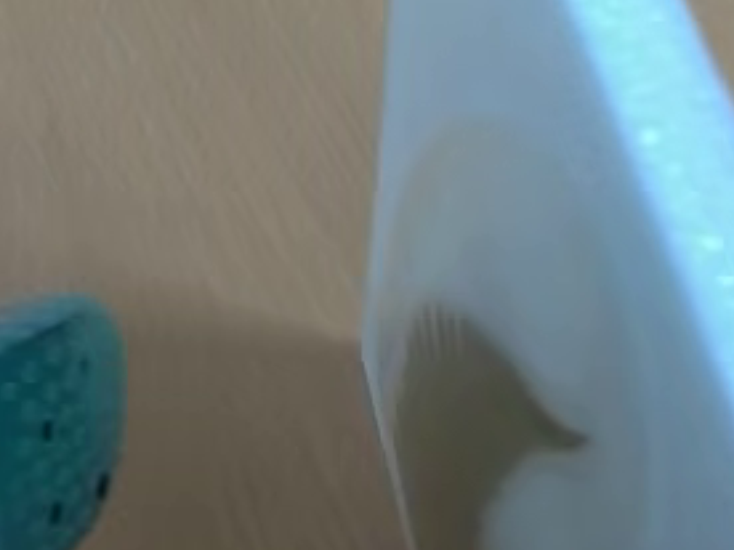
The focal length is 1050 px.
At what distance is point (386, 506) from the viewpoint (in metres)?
0.148

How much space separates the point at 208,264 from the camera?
0.165 m

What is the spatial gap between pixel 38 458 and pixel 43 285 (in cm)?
4.3

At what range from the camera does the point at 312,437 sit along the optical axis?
152mm

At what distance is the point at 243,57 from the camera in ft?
0.592

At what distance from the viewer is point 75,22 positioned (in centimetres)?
18.5

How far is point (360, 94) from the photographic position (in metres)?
0.177

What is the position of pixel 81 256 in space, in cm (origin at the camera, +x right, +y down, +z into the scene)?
(-4.5, -0.3, 16.6)

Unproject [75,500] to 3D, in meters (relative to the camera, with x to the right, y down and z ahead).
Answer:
(-0.039, 0.030, 0.139)

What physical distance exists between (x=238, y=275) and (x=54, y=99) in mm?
47

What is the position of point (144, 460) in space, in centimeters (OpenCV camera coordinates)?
(-3.2, 2.7, 15.2)

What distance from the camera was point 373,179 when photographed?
0.170 m

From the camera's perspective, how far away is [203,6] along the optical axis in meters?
0.185

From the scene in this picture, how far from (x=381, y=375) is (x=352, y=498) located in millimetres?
18

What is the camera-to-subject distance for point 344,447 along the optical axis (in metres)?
0.152
